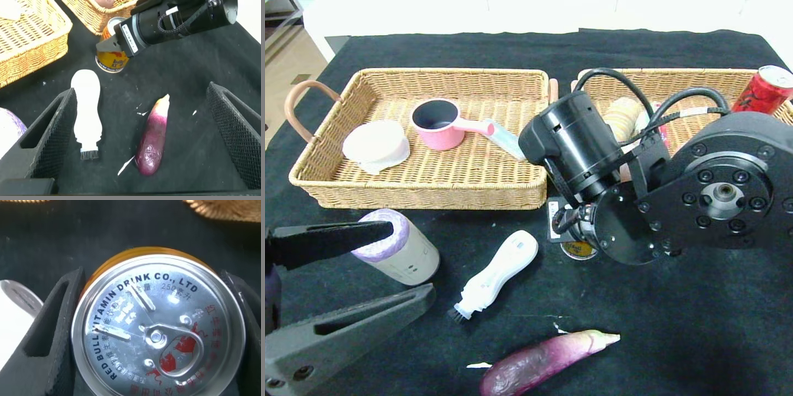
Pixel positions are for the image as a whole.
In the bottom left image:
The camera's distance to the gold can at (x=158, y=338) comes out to 9.5 centimetres.
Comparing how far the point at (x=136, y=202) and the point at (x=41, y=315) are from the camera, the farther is the point at (x=136, y=202).
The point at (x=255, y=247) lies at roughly 16.4 centimetres from the camera.
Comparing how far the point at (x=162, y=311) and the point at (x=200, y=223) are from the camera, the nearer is the point at (x=162, y=311).
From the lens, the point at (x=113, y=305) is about 9.4 centimetres away.
